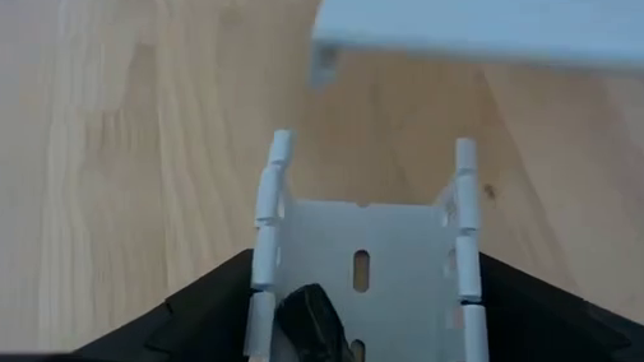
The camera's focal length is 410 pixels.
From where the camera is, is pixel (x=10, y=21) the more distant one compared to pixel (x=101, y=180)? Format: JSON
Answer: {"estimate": true}
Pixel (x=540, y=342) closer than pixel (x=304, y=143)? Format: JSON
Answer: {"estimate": true}
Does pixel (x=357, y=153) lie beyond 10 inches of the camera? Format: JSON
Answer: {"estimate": false}
